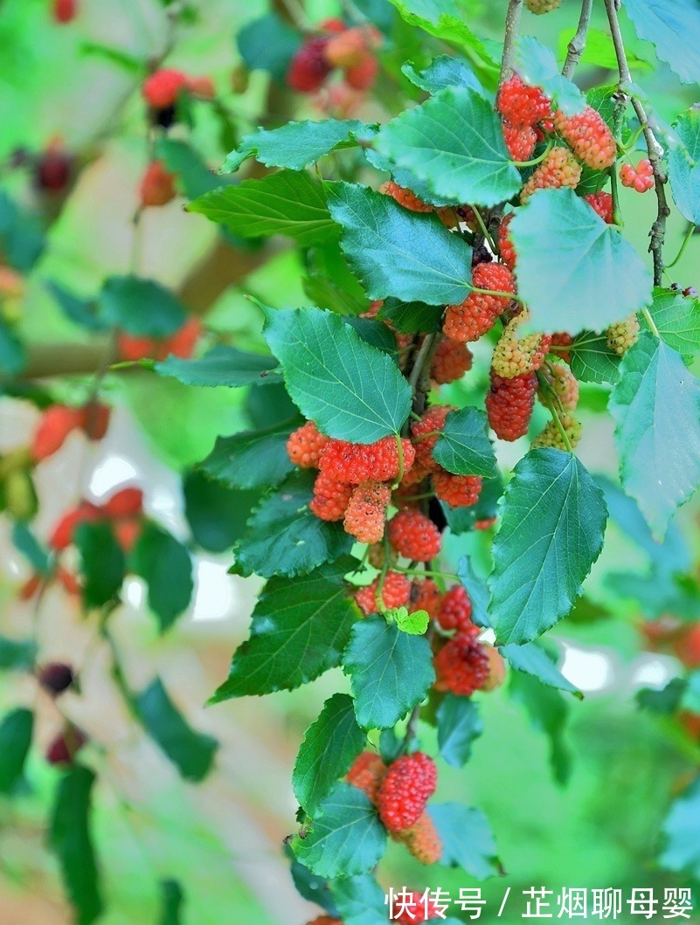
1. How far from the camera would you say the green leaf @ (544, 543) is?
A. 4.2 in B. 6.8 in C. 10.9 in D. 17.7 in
D
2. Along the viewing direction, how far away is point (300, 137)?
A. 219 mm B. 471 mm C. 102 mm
B
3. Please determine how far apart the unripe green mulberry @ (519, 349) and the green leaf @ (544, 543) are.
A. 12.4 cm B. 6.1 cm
B
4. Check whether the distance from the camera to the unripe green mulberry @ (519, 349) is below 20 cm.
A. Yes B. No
B
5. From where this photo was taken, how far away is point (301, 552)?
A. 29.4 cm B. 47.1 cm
B
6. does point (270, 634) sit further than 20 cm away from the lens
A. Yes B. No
A
